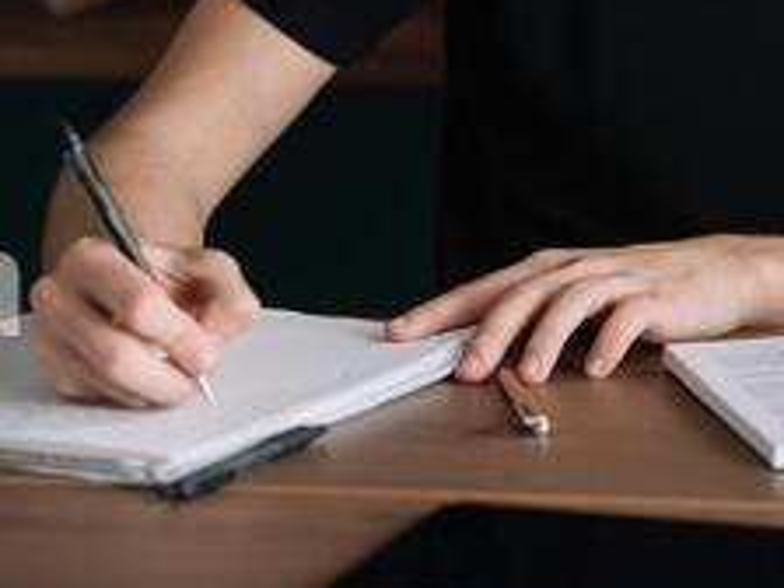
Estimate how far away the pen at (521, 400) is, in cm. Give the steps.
Edge pixels: (496, 375), (547, 436)
Real size across the line of sight: about 3.6 cm
Apparent size = sqrt((547 - 496)^2 + (436 - 375)^2) = 80 px
Focal length: about 4090 px
Depth = focal length * real size / apparent size = 4090 * 3.6 / 80 = 184.1 cm
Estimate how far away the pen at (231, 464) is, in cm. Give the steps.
Edge pixels: (164, 497), (324, 429)
Real size across the line of sight: about 7.6 cm
Apparent size = sqrt((324 - 164)^2 + (497 - 429)^2) = 174 px
Depth = focal length * real size / apparent size = 4090 * 7.6 / 174 = 178.6 cm
